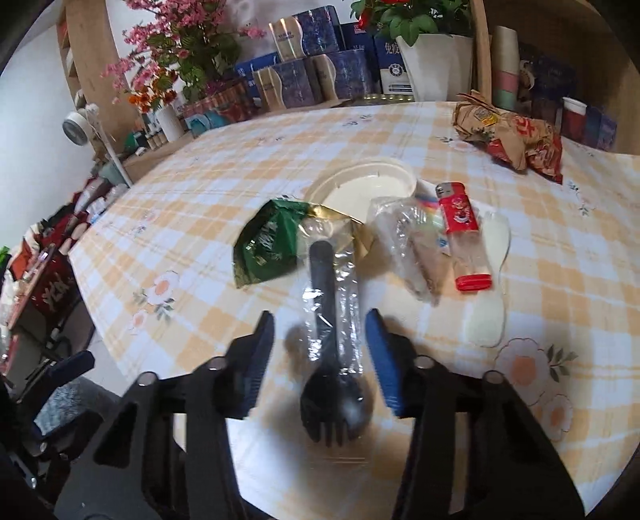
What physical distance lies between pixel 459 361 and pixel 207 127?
2.951 ft

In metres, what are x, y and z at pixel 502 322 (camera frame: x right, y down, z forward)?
(0.103, 0.038, 0.108)

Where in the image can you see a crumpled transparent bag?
[404,240]

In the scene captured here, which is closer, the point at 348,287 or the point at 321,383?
the point at 321,383

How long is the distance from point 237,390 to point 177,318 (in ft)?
0.40

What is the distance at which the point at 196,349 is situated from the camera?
138 mm

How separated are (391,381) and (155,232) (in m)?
0.31

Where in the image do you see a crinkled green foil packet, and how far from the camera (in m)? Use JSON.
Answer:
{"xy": [268, 244], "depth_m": 0.149}

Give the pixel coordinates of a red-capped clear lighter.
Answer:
[464, 236]

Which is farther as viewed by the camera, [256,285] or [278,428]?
[256,285]

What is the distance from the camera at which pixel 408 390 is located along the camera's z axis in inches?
2.65

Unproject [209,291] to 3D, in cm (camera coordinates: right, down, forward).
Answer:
(-8.4, 2.6, 17.2)

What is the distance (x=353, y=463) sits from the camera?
0.08m

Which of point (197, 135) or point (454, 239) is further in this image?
point (197, 135)

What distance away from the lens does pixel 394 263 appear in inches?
5.12

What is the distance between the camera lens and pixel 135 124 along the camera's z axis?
1305mm

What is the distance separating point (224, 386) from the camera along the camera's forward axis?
0.227 ft

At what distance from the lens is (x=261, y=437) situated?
0.314 ft

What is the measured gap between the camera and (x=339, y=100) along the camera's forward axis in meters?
0.66

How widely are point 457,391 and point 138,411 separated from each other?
3.78 inches

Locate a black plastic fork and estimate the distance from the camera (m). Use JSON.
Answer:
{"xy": [326, 352], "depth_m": 0.109}

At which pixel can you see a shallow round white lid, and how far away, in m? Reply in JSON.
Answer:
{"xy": [364, 184], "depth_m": 0.217}

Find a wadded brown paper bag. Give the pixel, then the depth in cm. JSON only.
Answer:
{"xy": [508, 132], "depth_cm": 17.7}
